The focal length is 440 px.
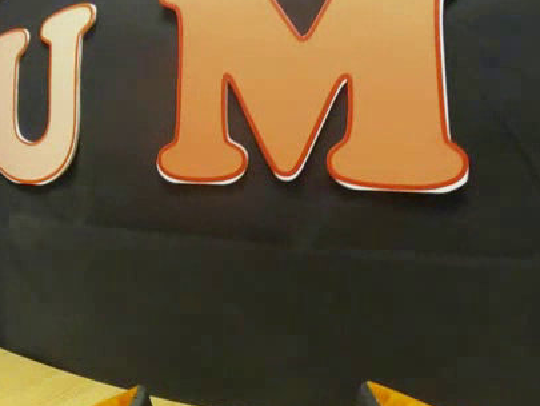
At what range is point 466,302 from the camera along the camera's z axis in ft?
1.512

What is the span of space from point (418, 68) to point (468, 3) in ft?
0.382

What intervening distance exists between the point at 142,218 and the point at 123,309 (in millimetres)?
163

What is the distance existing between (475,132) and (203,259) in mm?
371

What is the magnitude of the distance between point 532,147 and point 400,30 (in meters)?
0.205

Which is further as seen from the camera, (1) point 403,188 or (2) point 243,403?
(2) point 243,403

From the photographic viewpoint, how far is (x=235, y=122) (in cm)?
52.1

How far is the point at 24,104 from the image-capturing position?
65.2 centimetres

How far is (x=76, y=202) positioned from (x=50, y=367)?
1.274ft

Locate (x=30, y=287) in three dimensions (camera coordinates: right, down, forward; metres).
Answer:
(-0.421, 0.162, 0.679)

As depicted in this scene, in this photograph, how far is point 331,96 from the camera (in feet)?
1.563

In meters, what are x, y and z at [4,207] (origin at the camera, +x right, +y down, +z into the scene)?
(-0.471, 0.000, 0.684)

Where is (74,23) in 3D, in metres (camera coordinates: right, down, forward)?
(-0.300, -0.330, 0.594)

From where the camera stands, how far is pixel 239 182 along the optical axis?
0.528 m

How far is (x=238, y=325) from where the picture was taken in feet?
1.802

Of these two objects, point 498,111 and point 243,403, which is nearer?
point 498,111

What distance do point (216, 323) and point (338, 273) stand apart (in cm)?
18.3

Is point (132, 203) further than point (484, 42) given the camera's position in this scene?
Yes

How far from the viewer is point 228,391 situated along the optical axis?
56.8 centimetres

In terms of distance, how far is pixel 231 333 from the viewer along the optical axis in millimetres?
554

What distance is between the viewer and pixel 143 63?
22.10 inches
